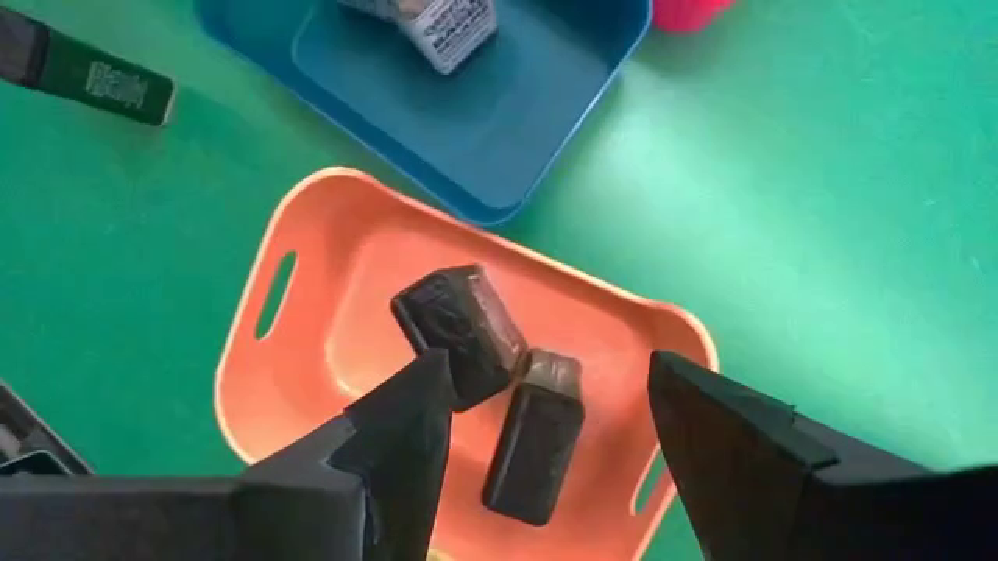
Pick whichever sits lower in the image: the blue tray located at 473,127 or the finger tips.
The finger tips.
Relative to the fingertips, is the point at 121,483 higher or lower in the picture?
Lower.
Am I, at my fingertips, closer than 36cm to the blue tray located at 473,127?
Yes.
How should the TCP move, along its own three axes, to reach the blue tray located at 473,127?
2.8cm to the left, 3.8cm up, 20.3cm forward.
